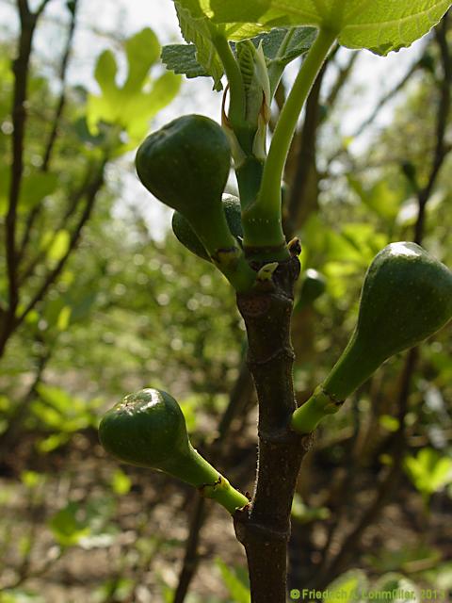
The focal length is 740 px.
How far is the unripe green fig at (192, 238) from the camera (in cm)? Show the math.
Edges: (173, 231), (240, 206)
Real size ~ 2.1 cm
Size in the image = sqrt((240 - 173)**2 + (231 - 206)**2) = 72 px
Depth = focal length * real size / size in the image = 740 * 2.1 / 72 = 21.6 cm
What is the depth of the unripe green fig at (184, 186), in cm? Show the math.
Edges: (209, 118), (210, 255)
Real size ~ 3.3 cm
Size in the image = sqrt((210 - 209)**2 + (255 - 118)**2) = 137 px
Depth = focal length * real size / size in the image = 740 * 3.3 / 137 = 17.8 cm
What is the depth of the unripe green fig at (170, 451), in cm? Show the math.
Edges: (141, 389), (232, 514)
Real size ~ 4.1 cm
Size in the image = sqrt((232 - 141)**2 + (514 - 389)**2) = 155 px
Depth = focal length * real size / size in the image = 740 * 4.1 / 155 = 19.6 cm
